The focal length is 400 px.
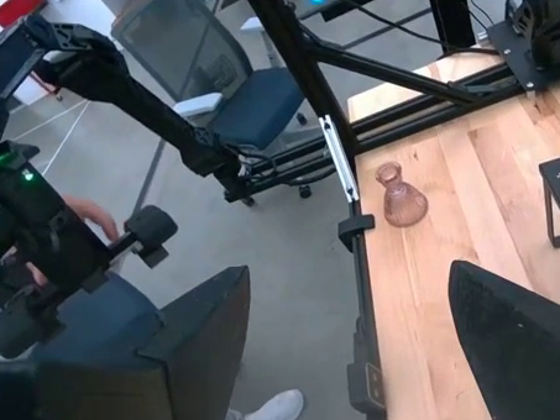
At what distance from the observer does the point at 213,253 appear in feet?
6.822

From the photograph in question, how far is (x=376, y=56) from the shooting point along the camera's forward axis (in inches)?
96.52

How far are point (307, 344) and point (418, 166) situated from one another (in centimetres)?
102.5

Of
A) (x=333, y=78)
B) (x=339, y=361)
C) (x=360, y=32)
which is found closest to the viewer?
(x=339, y=361)

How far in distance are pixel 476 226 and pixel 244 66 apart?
1869 millimetres

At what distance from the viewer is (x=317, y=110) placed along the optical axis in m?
0.673

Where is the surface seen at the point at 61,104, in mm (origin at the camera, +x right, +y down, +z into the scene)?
(-2797, -1361, 5381)

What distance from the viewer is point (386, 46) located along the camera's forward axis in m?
2.473

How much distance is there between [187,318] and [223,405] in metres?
0.025

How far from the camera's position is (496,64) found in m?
0.669

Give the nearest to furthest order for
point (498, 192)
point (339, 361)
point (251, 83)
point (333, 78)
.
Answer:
point (498, 192)
point (339, 361)
point (251, 83)
point (333, 78)

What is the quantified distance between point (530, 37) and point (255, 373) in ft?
4.541

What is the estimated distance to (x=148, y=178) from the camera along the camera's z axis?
9.751 feet

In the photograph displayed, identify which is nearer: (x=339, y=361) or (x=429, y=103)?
(x=429, y=103)

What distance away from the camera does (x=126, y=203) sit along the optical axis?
2.908 metres

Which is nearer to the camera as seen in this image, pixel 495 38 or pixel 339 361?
pixel 495 38

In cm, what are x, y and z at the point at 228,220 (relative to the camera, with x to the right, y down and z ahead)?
(-27.3, 5.6, 218.5)

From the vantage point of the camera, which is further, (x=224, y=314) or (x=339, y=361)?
(x=339, y=361)

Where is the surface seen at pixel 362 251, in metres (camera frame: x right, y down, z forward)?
(0.128, 0.064, 0.606)

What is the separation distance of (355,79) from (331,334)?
1569mm

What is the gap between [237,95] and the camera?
208.8cm

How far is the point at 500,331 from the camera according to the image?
0.076 meters

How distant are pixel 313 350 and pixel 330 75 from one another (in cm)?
176.2
